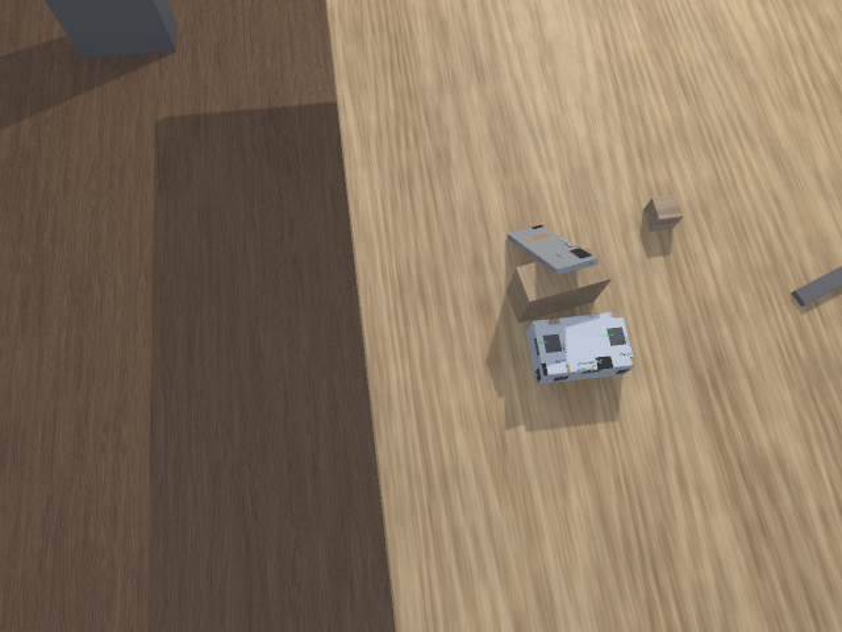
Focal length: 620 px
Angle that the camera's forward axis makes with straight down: 21°
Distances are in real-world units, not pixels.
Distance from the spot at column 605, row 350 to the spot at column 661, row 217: 17.1 centimeters
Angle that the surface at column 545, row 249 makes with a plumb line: 44°
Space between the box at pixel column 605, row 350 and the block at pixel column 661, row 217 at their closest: 12.2 centimeters
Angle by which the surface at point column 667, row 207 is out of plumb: 90°
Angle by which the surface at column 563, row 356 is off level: 0°
